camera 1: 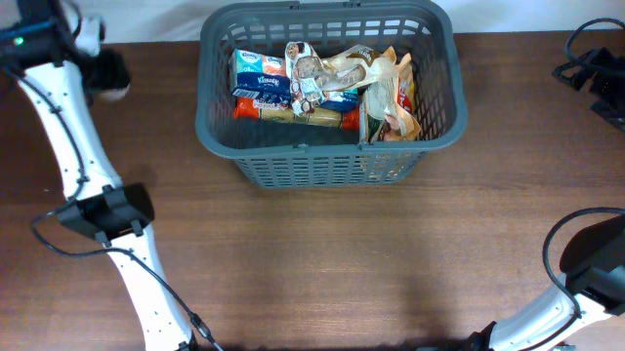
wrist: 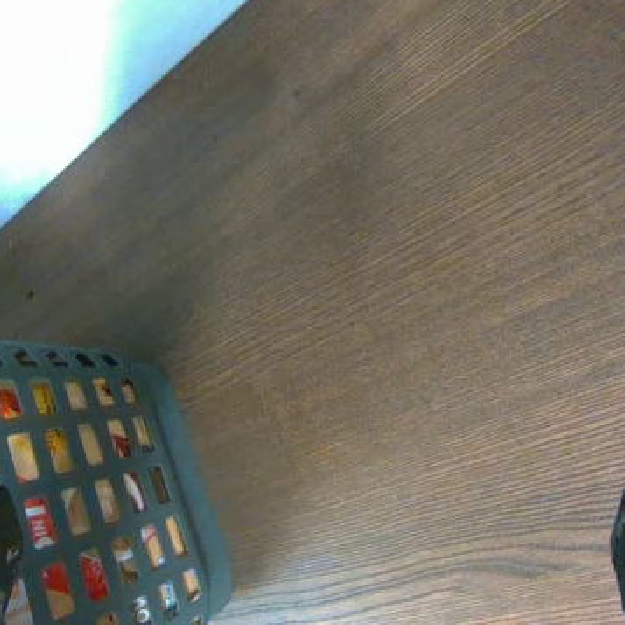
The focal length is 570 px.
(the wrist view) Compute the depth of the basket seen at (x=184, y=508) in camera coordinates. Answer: Roughly 0.402 m.
